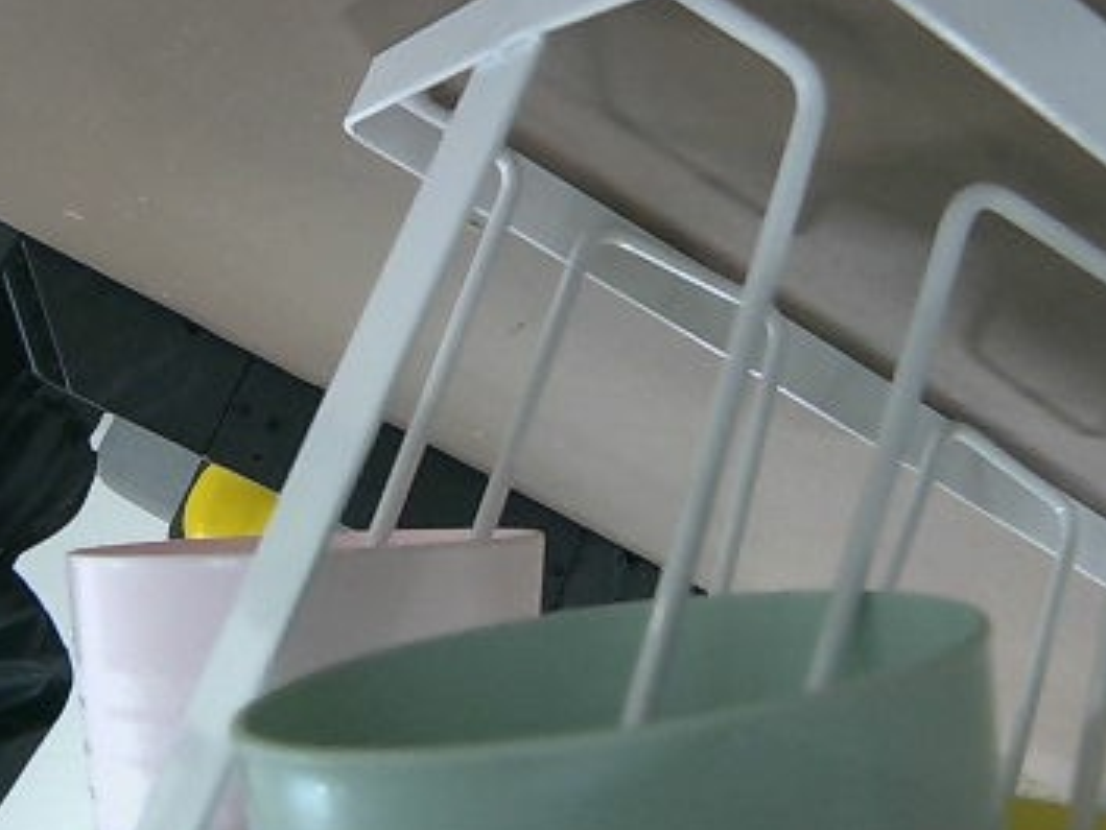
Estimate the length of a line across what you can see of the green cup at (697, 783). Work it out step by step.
Actual size ≈ 7.5 cm
Edges: (245, 783), (994, 783)
Size in pixels = 994 - 245 = 749 px
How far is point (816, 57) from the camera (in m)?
0.196
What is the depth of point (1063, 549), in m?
0.295
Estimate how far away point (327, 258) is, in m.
0.409
